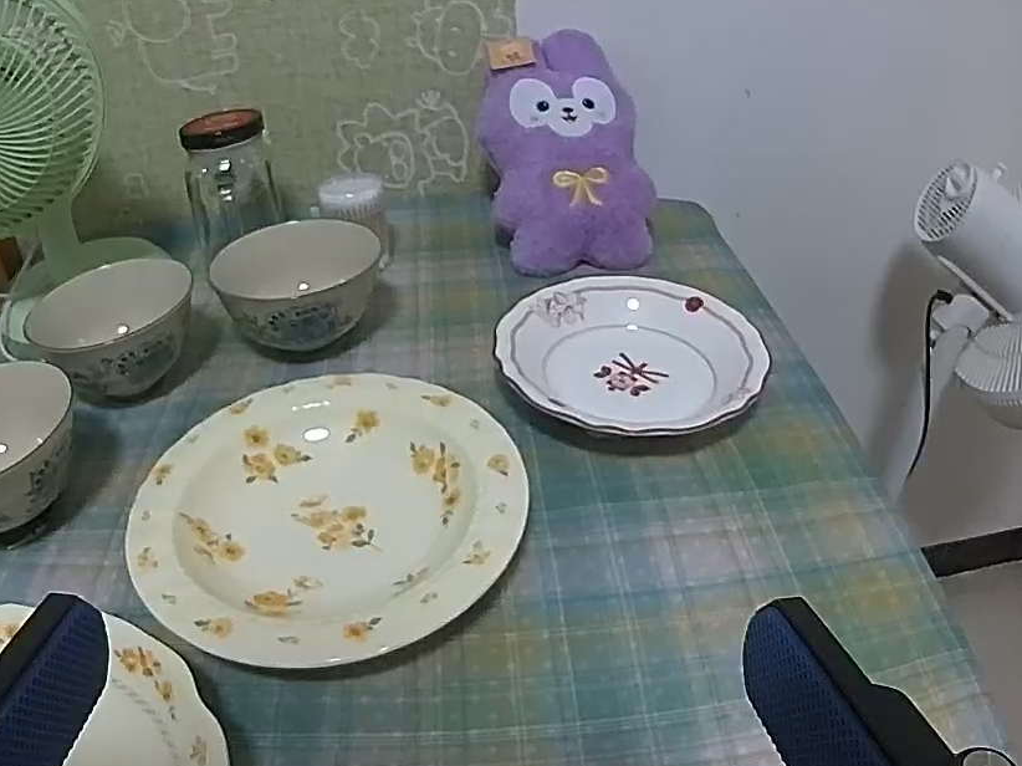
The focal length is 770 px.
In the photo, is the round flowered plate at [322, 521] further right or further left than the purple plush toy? Left
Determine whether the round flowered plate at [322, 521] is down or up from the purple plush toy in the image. Down
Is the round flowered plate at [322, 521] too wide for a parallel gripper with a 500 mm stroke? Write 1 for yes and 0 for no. 0
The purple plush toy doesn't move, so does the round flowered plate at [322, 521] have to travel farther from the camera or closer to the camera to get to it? Farther
